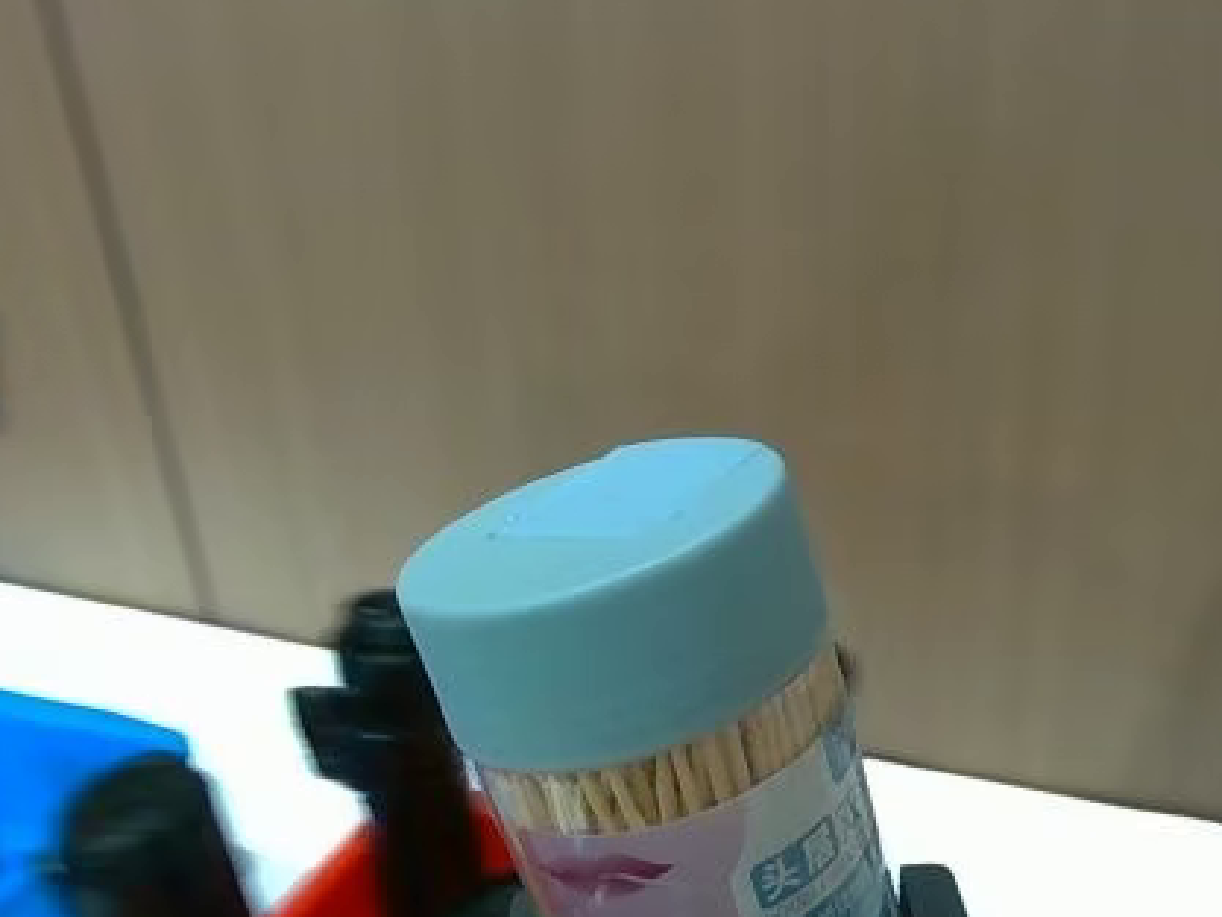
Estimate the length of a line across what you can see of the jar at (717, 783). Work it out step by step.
Real span ≈ 4.0 cm
Edges: (517, 863), (852, 730)
Span in pixels = sqrt((852 - 517)^2 + (863 - 730)^2) = 360 px
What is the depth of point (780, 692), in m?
0.119
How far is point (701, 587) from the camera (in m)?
0.112
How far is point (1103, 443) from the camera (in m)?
0.455
